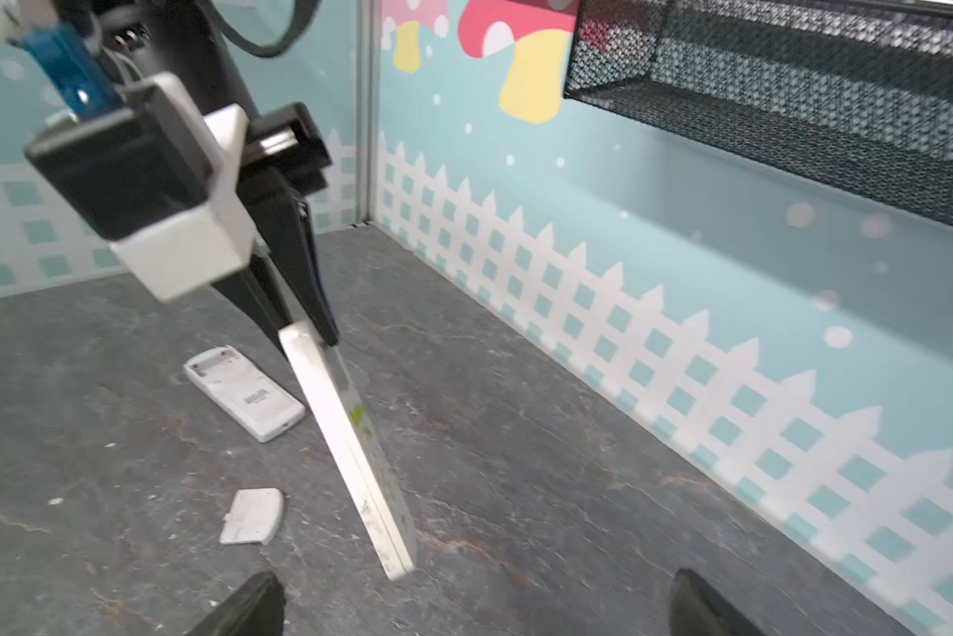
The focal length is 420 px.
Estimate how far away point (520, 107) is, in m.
0.60
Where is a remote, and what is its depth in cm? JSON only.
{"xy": [220, 370], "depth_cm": 48.5}
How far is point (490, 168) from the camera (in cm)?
66.7
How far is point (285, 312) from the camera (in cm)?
21.8
